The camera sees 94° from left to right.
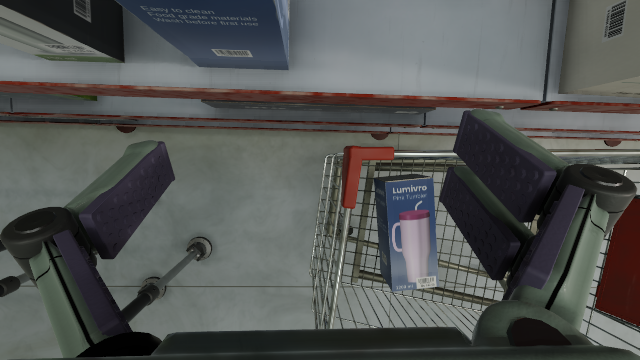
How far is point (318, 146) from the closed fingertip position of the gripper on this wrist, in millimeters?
1089

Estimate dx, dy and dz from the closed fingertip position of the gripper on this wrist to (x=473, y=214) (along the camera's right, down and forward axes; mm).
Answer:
(62, 22, -16)

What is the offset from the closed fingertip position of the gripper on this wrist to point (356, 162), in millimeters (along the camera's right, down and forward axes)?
(46, -11, 221)

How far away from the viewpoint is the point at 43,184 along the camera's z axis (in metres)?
1.174

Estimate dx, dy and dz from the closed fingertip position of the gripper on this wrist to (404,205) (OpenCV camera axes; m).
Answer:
(0.184, 0.063, 0.514)

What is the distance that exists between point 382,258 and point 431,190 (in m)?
0.207

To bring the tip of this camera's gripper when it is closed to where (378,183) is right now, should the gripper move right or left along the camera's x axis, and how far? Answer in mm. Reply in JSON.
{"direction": "right", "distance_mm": 139}

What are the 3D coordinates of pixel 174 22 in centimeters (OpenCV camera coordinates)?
(-11.0, -11.9, 22.8)

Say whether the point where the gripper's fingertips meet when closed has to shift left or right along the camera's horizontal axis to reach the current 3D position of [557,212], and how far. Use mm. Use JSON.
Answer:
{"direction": "right", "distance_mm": 55}

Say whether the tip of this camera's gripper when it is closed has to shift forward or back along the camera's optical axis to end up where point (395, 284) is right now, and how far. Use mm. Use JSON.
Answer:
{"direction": "forward", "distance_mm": 532}

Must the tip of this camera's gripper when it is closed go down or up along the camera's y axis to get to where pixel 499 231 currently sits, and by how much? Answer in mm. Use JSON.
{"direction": "down", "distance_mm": 26}

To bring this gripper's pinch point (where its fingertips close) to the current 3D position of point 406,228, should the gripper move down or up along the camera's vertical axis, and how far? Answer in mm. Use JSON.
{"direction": "down", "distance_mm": 113}

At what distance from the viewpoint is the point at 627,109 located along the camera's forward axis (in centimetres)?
40.3

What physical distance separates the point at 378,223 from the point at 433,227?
0.133m

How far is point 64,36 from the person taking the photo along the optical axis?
0.268 m

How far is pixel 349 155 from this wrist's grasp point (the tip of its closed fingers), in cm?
22.6

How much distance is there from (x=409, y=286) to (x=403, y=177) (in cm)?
24.1

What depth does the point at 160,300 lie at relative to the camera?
48.99 inches

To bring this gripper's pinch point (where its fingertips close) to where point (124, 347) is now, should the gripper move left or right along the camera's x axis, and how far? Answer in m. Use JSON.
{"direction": "left", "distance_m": 0.029}

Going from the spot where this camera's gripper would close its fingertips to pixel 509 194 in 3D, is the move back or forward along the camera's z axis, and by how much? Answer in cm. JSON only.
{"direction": "back", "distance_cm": 3.7}
